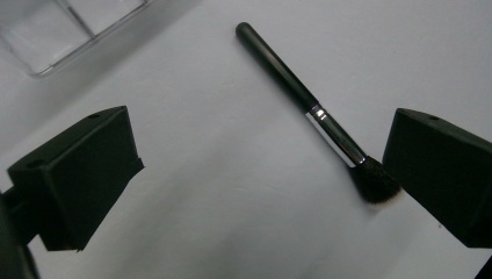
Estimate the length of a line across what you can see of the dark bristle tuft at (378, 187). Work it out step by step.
Physical span ≈ 2.9 cm
Edge pixels: (358, 165), (389, 200)
Span in pixels = √((389 - 358)² + (200 - 165)²) = 47 px
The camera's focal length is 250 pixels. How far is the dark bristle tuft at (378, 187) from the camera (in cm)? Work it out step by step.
Depth = focal length × physical span / span in pixels = 250 × 2.9 / 47 = 15.4 cm
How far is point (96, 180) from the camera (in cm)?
6.9
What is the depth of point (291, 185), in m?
0.162
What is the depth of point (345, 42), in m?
0.185
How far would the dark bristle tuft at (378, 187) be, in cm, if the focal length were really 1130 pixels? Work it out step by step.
Depth = focal length × physical span / span in pixels = 1130 × 2.9 / 47 = 69.7 cm
